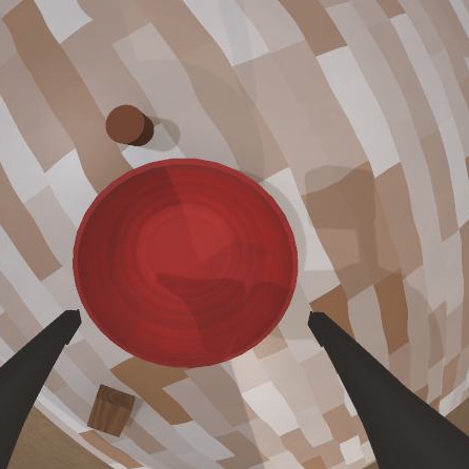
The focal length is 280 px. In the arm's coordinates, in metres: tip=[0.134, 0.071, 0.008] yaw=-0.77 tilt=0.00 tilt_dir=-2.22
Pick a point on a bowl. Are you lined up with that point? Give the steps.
Bowl: pixel (185, 263)
Spot straight below the gripper: (195, 262)
Gap right in the picture ≈ -0.006 m
Gap up in the picture ≈ -0.001 m
Picture right, in the arm's axes = (cos(yaw), sin(yaw)) = (cos(-0.77), sin(-0.77)) = (0.718, -0.696)
Picture up, in the arm's axes = (-sin(yaw), cos(yaw)) = (0.696, 0.718)
Move = gap right × picture right + gap up × picture up = -0.006 × (0.718, -0.696) + (-0.001) × (0.696, 0.718) = (-0.005, 0.003) m
Goal = tip + move = (0.134, 0.071) + (-0.005, 0.003) = (0.129, 0.074) m
Length of the move = √((-0.005)² + 0.003²) = 0.006 m
Lined up (within 0.02 m)? 0.006 < 0.02, so yes
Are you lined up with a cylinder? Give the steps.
Cylinder: pixel (129, 126)
Spot straight below the gripper: (195, 262)
Gap right in the picture ≈ -0.033 m
Gap up in the picture ≈ 0.085 m
Picture right, in the arm's axes = (cos(yaw), sin(yaw)) = (cos(-0.77), sin(-0.77)) = (0.718, -0.696)
Picture up, in the arm's axes = (-sin(yaw), cos(yaw)) = (0.696, 0.718)
Move = gap right × picture right + gap up × picture up = -0.033 × (0.718, -0.696) + 0.085 × (0.696, 0.718) = (0.035, 0.084) m
Goal = tip + move = (0.134, 0.071) + (0.035, 0.084) = (0.169, 0.155) m
Length of the move = √(0.035² + 0.084²) = 0.091 m
Lined up (within 0.02 m)? 0.091 ≥ 0.02, so no
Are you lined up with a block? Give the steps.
Block: pixel (110, 410)
Spot straight below the gripper: (195, 262)
Gap right in the picture ≈ -0.075 m
Gap up in the picture ≈ -0.140 m
Picture right, in the arm's axes = (cos(yaw), sin(yaw)) = (cos(-0.77), sin(-0.77)) = (0.718, -0.696)
Picture up, in the arm's axes = (-sin(yaw), cos(yaw)) = (0.696, 0.718)
Move = gap right × picture right + gap up × picture up = -0.075 × (0.718, -0.696) + (-0.140) × (0.696, 0.718) = (-0.151, -0.048) m
Goal = tip + move = (0.134, 0.071) + (-0.151, -0.048) = (-0.017, 0.023) m
Length of the move = √((-0.151)² + (-0.048)²) = 0.158 m
Lined up (within 0.02 m)? 0.158 ≥ 0.02, so no
